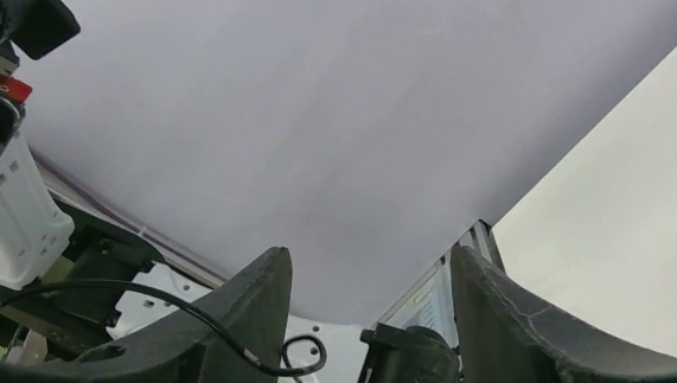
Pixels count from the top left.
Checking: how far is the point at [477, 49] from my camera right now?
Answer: Around 569 millimeters
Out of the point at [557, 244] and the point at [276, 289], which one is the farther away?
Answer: The point at [557, 244]
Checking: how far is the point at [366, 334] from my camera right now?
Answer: Around 374 millimeters
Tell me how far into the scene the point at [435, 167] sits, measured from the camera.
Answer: Around 644 millimeters
